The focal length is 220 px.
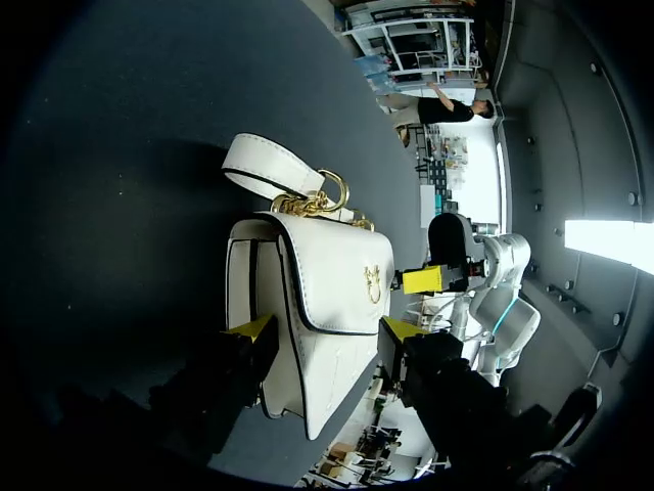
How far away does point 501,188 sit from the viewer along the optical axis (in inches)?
157.47

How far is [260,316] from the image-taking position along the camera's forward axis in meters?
0.112

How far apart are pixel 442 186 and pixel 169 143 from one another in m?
5.408

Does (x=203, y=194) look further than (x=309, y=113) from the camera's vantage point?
No

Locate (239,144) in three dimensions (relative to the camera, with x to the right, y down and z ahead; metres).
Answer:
(-0.042, -0.048, 0.091)

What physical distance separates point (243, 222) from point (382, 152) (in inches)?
16.54

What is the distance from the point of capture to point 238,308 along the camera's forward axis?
0.390 feet

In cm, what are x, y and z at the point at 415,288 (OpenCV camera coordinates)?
(10.1, 5.2, 22.9)

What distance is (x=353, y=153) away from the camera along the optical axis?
291 millimetres

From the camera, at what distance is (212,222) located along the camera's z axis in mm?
112

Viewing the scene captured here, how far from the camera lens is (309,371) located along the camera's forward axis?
106mm

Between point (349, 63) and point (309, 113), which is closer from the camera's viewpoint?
point (309, 113)

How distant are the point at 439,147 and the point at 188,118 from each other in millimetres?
5665

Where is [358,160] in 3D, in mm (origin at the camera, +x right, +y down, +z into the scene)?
(48, -127, 310)

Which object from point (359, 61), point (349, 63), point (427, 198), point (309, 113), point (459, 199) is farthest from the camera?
point (459, 199)

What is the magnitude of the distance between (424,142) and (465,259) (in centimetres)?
543.4

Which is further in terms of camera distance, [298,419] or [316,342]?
[298,419]

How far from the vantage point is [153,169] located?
0.076m

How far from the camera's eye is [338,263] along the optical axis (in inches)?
5.34

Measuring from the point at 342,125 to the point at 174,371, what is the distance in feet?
1.013

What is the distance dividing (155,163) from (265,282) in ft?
0.286

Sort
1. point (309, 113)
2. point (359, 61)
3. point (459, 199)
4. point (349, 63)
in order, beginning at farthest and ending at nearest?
point (459, 199)
point (359, 61)
point (349, 63)
point (309, 113)

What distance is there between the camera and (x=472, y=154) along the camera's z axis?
419.4 centimetres
